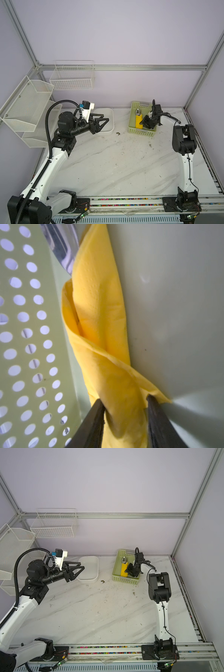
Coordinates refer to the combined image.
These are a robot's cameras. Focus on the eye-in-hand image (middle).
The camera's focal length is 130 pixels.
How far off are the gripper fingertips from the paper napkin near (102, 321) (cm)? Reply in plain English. About 6.0 centimeters from the paper napkin near (102, 321).
